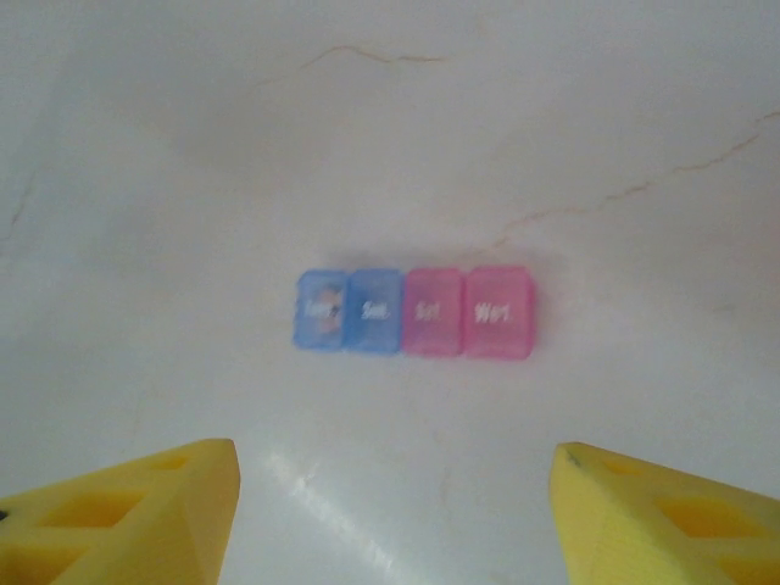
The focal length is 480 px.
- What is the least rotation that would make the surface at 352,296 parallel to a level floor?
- Around 4°
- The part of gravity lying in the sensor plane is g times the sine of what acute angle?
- Around 23°
